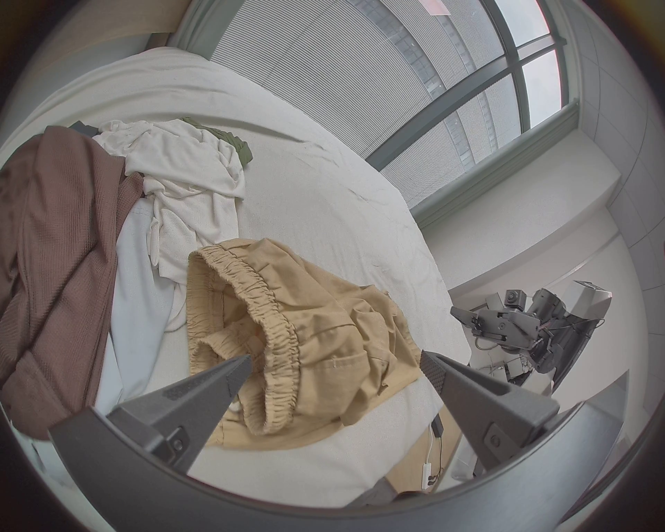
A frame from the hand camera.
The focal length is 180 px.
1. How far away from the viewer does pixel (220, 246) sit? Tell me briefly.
In this image, the depth of pixel (220, 246) is roughly 17 cm.
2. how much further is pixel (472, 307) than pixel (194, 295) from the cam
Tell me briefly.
Subtracting the depth of pixel (194, 295) from that of pixel (472, 307) gives 174 cm.
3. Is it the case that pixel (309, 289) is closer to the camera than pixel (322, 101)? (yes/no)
yes
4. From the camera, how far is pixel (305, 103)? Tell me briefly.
Along the camera's viewing axis, pixel (305, 103) is 87 cm out.
